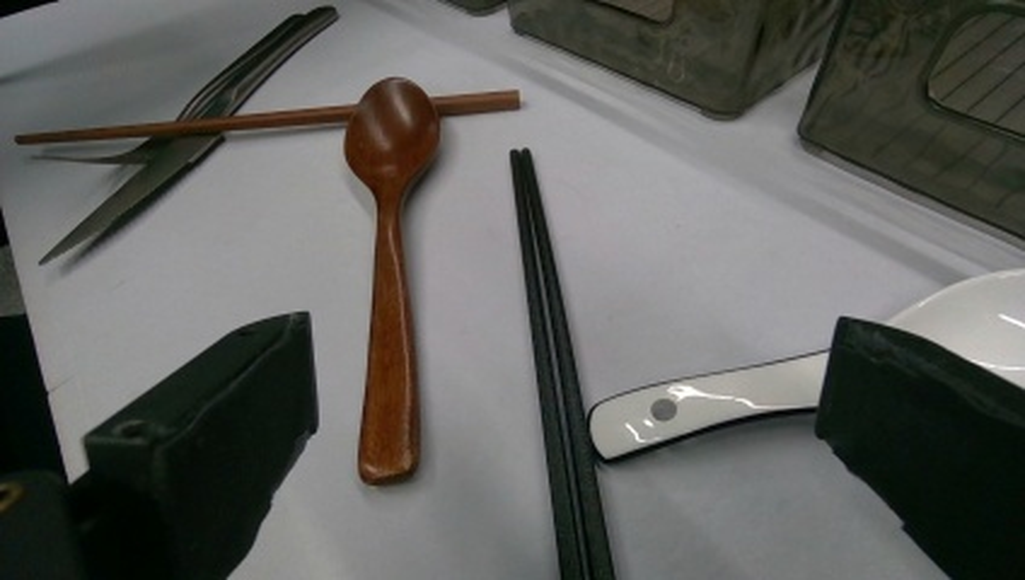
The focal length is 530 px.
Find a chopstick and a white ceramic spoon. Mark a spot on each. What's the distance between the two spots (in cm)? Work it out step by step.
Chopstick: at (581, 537), depth ≈ 12.3 cm
White ceramic spoon: at (970, 317), depth ≈ 13.6 cm
Offset in the image plane ≈ 11.5 cm
Depth offset = 13.6 - 12.3 = 1.3 cm
Distance = √(offset in the image plane² + depth offset²) = √(11.5² + 1.3²) = 11.6 cm
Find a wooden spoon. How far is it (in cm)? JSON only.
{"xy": [392, 134], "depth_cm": 21.4}
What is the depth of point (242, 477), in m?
0.066
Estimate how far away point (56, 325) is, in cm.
19.1
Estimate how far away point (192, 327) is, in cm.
18.2
